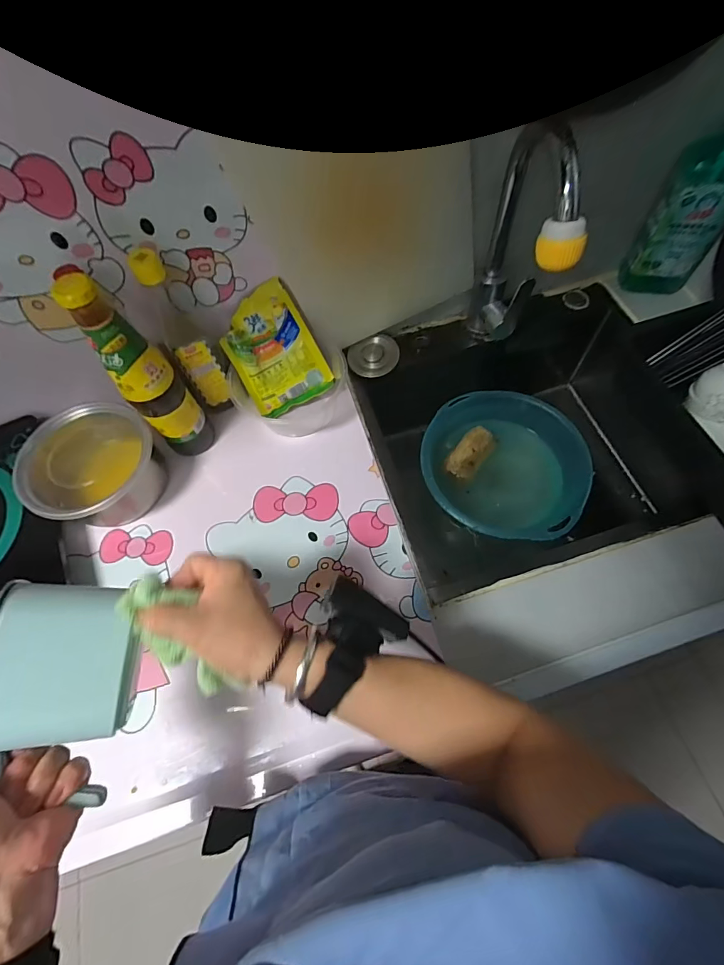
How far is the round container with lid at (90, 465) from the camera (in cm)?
54.7
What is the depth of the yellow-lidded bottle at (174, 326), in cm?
53.7
